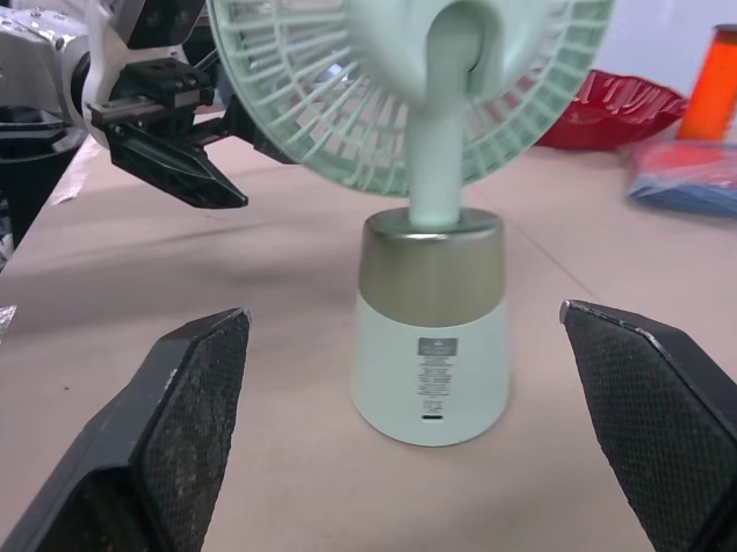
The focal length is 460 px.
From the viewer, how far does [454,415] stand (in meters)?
0.202

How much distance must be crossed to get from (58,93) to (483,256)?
0.284 metres

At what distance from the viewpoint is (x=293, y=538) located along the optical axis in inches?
7.09

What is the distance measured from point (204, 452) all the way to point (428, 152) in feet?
0.392

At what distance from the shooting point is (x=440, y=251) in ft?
0.552

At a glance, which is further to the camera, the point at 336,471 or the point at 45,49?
the point at 45,49

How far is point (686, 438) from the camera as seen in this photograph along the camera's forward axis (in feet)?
0.205

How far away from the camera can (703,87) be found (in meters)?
0.480

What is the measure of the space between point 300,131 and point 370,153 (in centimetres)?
2.8

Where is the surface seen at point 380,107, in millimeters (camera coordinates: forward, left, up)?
(157, -4, 58)

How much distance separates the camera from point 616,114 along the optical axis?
0.522m

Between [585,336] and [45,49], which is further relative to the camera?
[45,49]

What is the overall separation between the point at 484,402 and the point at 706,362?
0.145 meters

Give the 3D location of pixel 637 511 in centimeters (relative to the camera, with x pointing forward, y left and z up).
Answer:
(7.5, -4.5, -3.9)

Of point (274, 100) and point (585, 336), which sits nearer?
point (585, 336)

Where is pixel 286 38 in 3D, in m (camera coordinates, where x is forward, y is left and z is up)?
(0.142, 0.026, 0.074)

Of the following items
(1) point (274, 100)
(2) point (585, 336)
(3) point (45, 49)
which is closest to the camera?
(2) point (585, 336)

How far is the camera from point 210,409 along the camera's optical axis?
0.251ft

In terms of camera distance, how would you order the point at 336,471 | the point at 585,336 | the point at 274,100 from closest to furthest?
the point at 585,336 → the point at 274,100 → the point at 336,471

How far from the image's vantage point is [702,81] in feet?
1.577

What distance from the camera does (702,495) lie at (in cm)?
6.0

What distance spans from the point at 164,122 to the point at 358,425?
0.192 meters

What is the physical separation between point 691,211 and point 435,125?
1.208ft
